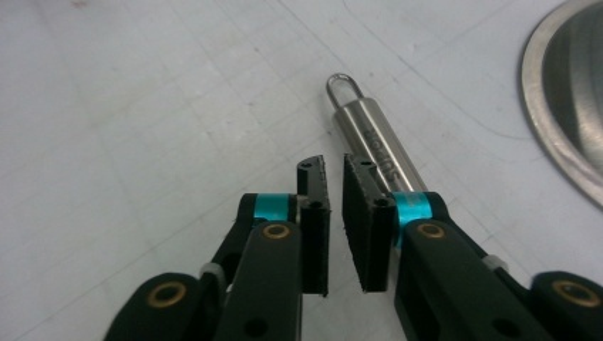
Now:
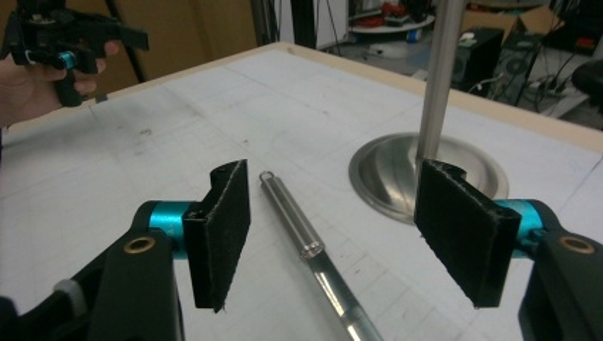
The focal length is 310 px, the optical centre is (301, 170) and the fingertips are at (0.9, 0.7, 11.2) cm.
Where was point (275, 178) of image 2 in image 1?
[363, 100]
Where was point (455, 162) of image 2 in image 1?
out of view
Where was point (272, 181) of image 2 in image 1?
[357, 108]
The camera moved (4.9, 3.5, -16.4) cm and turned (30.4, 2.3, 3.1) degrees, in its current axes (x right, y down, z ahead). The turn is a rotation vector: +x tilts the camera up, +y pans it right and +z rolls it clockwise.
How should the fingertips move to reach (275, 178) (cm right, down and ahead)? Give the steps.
In image 1: (363, 100)
Lens distortion: small
With the camera's turn undone = (363, 100) rotated by (-30.4, -2.3, -3.1) degrees = (352, 266)
Disparity in y = 266 − 178 = 88 px
Pixels from centre = 266 − 170 = 96 px
Depth = (focal length × move down − pixels from centre × move ahead) ÷ disparity = (310 × 3.5 − 96 × (-16.4)) ÷ 88 = (1085 − (-1574.4)) ÷ 88 = 2659.4 ÷ 88 = 30.2 cm
Right of the camera = (x − centre x) × depth ÷ focal length = (275 − 301) × 30.2 ÷ 310 = -2.5 cm
Down from the camera = (y − centre y) × depth ÷ focal length = (178 − 170) × 30.2 ÷ 310 = 0.8 cm
Offset = (right, down, depth) − fingertips = (-2.5, 0.8, 30.2) − (0.9, 0.7, 11.2) = (-3.4, 0.1, 19.0) cm
If I closed now, would that point be between the fingertips? no
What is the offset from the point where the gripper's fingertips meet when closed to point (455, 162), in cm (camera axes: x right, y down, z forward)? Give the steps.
In image 1: out of view, so can't triangulate
Depth by eye ≈ 30.6 cm
Right of the camera = (x − centre x) × depth ÷ focal length = (455 − 301) × 30.6 ÷ 310 = 15.2 cm
Down from the camera = (y − centre y) × depth ÷ focal length = (162 − 170) × 30.6 ÷ 310 = -0.8 cm
Offset = (right, down, depth) − fingertips = (15.2, -0.8, 30.6) − (0.9, 0.7, 11.2) = (14.3, -1.5, 19.4) cm
If I closed now, would that point be between the fingertips? no
